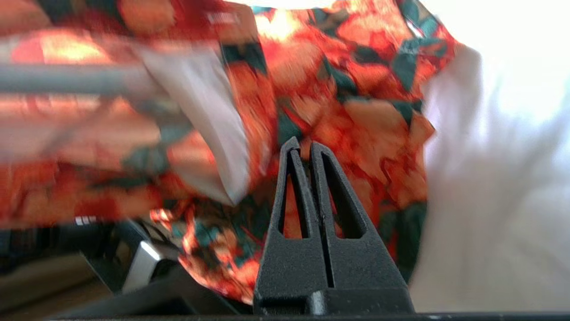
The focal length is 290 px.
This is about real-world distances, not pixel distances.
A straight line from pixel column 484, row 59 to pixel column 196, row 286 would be 0.50 metres long.
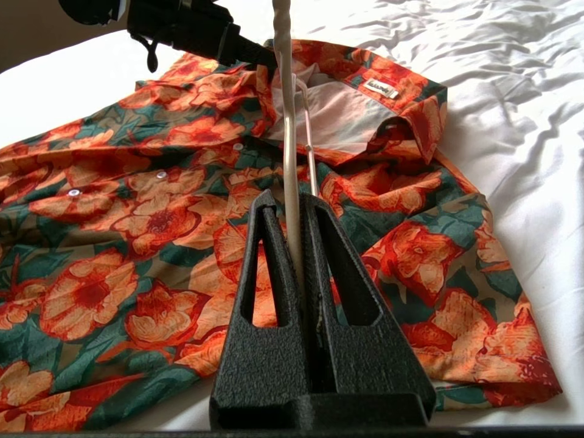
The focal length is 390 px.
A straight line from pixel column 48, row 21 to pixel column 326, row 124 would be 1.33 metres long.
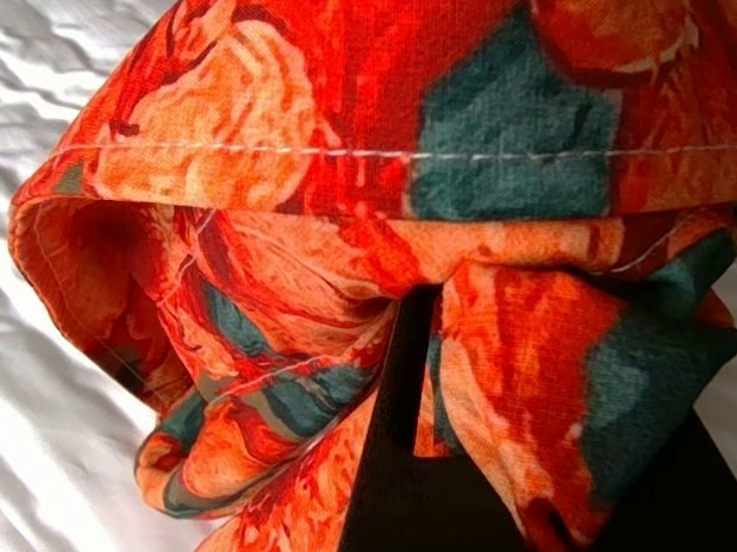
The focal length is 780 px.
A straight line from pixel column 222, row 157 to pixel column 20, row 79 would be 0.61 metres long.
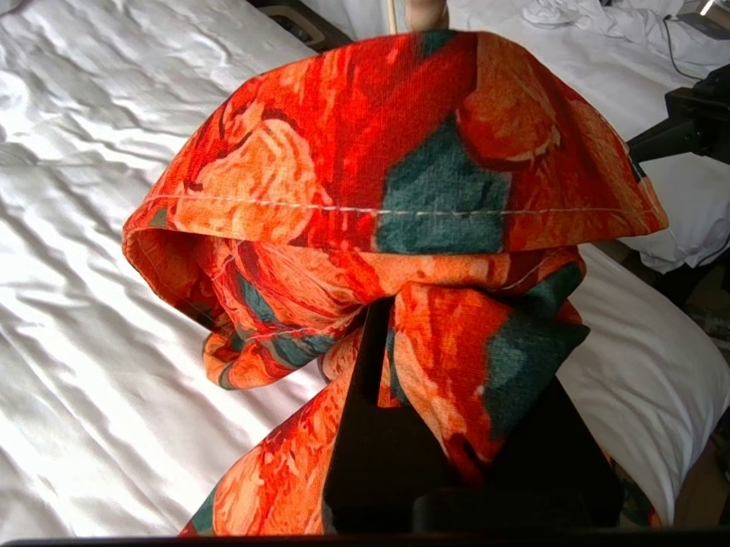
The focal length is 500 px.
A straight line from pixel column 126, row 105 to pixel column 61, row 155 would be 0.11 metres long.
